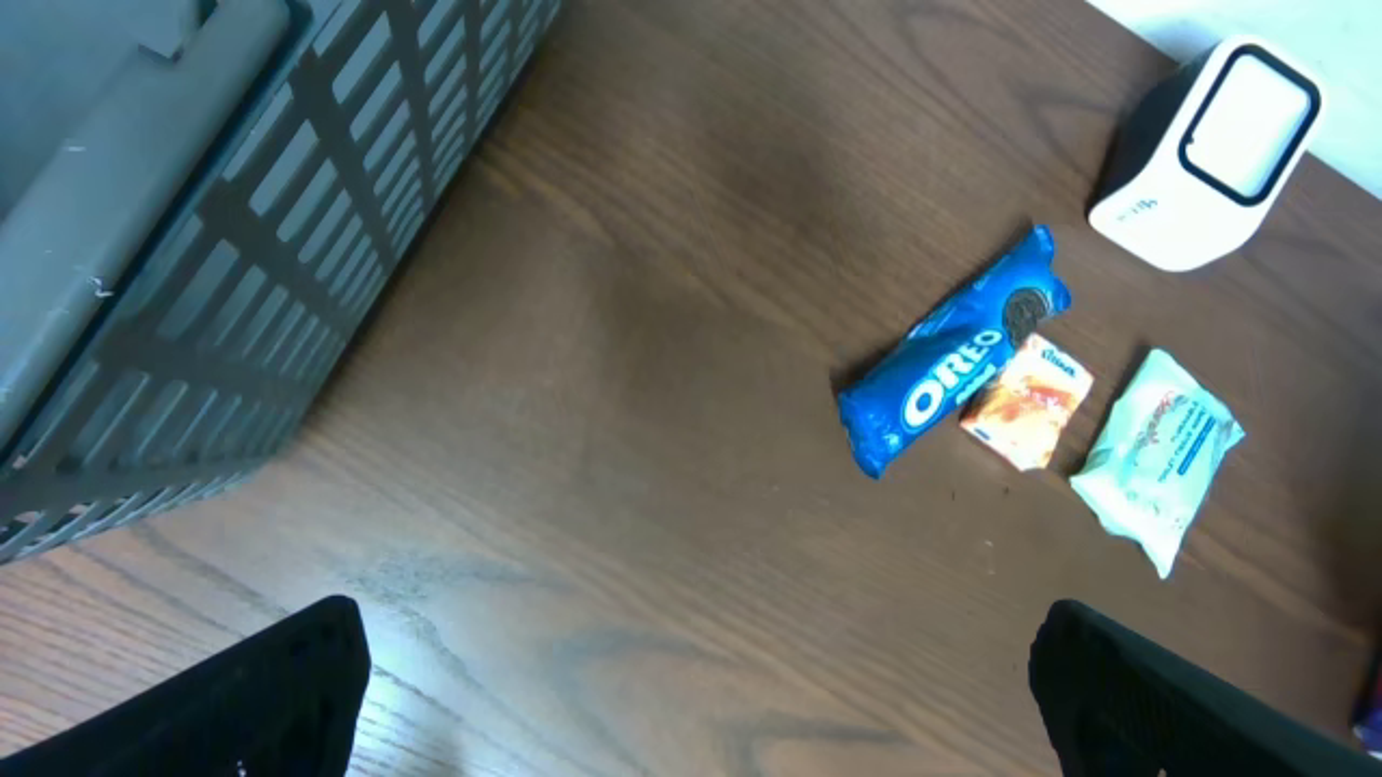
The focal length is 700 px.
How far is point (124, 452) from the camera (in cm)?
17.4
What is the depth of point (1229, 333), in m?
0.507
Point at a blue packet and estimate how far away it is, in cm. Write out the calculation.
Position in the image: (957, 348)
Opposite edges: (926, 316), (984, 383)
Size in the image = sqrt((984 - 926)^2 + (383 - 316)^2) = 89 px
Real size: about 5.6 cm
Depth = focal length * real size / size in the image = 700 * 5.6 / 89 = 44.0 cm
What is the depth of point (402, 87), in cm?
21.3
